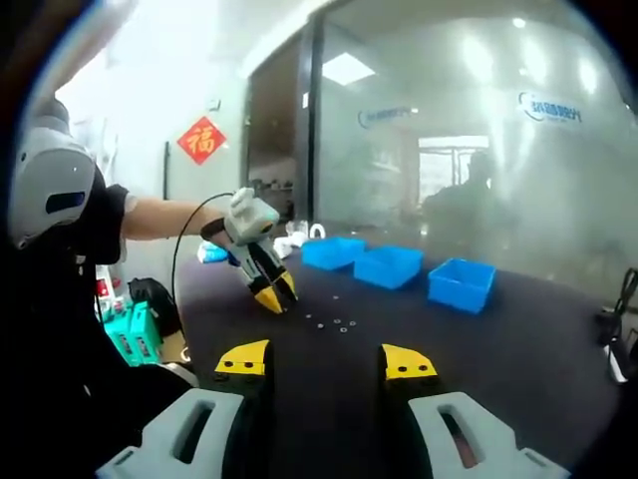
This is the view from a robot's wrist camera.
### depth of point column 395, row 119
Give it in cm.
It's roughly 65.3 centimetres from the lens.

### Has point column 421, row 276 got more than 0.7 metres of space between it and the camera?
no

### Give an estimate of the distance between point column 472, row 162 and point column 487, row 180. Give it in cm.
They're about 7.3 centimetres apart.

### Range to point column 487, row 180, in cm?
About 47.2 centimetres.

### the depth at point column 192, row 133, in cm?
It's about 132.5 centimetres away.

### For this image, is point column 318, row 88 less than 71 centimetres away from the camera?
no

